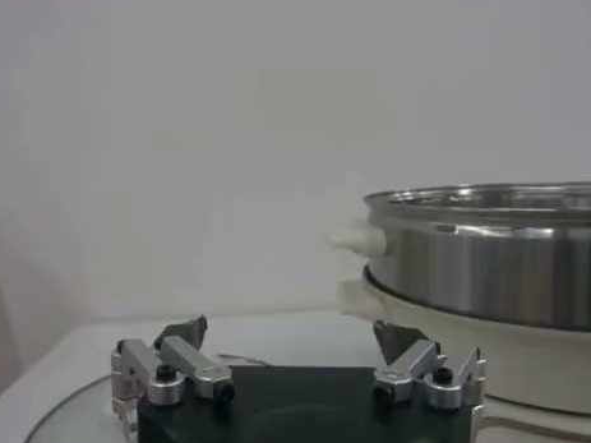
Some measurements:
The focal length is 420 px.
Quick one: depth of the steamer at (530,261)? 11.3 in.
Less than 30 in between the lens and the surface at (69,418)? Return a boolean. True
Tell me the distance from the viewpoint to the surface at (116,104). 25.8 in.
